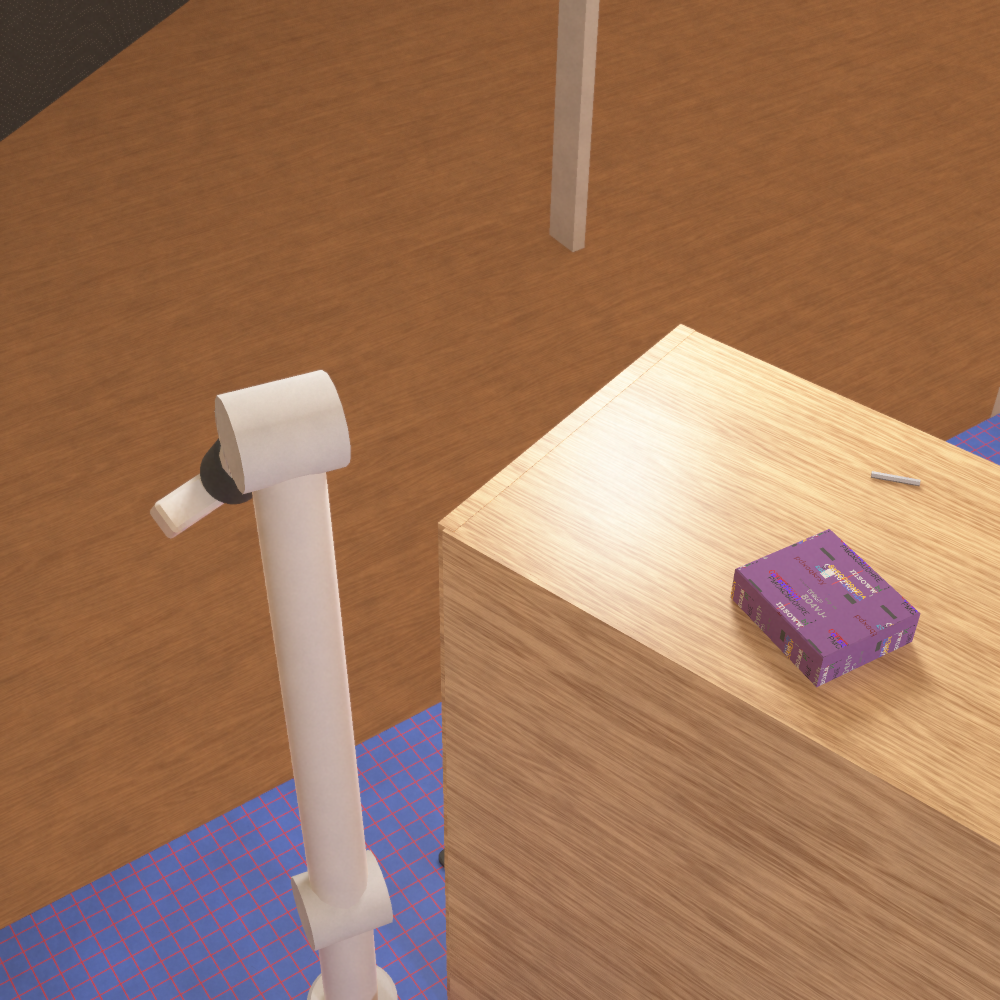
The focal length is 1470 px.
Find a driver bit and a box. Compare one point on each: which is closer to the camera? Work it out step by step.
Driver bit: at (895, 478), depth ~ 101.4 cm
Box: at (824, 606), depth ~ 89.1 cm
Compare the depths: 89.1 < 101.4
Answer: box
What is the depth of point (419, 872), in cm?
151.6
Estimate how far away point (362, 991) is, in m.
1.325
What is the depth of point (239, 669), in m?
2.633
